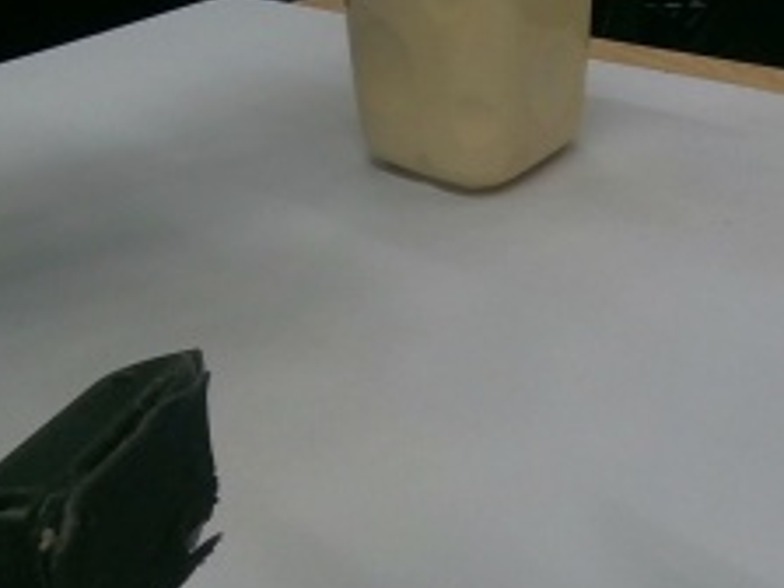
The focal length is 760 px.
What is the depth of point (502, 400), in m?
0.22
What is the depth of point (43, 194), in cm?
35.4
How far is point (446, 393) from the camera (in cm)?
22.7
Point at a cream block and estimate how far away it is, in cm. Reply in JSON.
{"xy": [470, 47], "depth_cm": 28.1}
